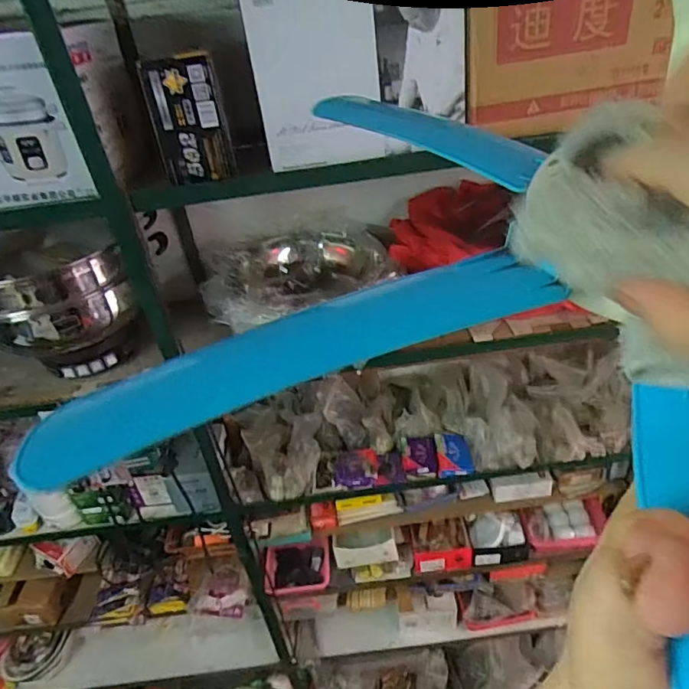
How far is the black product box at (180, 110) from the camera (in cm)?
91.2
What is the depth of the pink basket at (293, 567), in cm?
151.7
